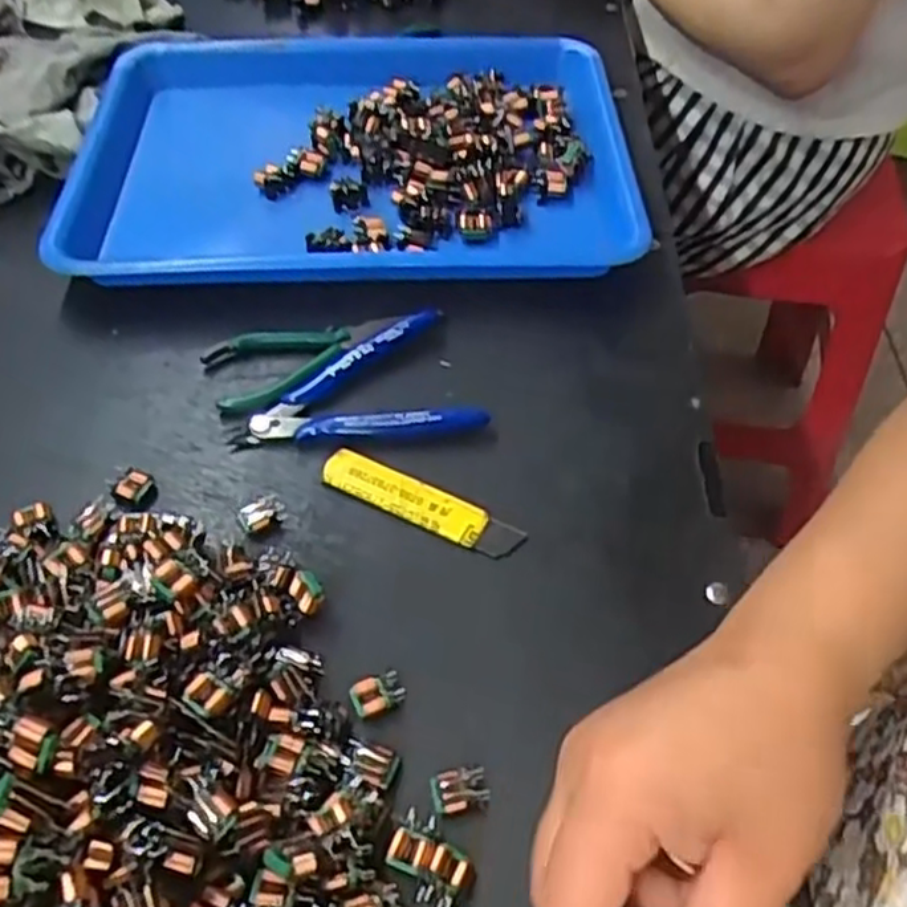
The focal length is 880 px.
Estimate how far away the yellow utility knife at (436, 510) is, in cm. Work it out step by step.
Edges: (325, 460), (518, 548)
True size across the view ≈ 9.7 cm
Size in pixels = sqrt((518 - 325)^2 + (548 - 460)^2) = 212 px
Distance = focal length * true size / size in pixels = 880 * 9.7 / 212 = 40.3 cm
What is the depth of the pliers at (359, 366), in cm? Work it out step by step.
Edges: (231, 441), (490, 418)
True size across the view ≈ 13.1 cm
Size in pixels = sqrt((490 - 231)^2 + (441 - 418)^2) = 260 px
Distance = focal length * true size / size in pixels = 880 * 13.1 / 260 = 44.3 cm
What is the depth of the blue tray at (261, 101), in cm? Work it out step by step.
Edges: (38, 242), (653, 231)
True size across the view ≈ 38.4 cm
Size in pixels = sqrt((653 - 38)^2 + (242 - 231)^2) = 615 px
Distance = focal length * true size / size in pixels = 880 * 38.4 / 615 = 54.9 cm
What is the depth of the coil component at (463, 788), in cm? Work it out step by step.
Edges: (432, 798), (487, 783)
True size across the view ≈ 2.1 cm
Size in pixels = sqrt((487 - 432)^2 + (798 - 783)^2) = 57 px
Distance = focal length * true size / size in pixels = 880 * 2.1 / 57 = 32.4 cm
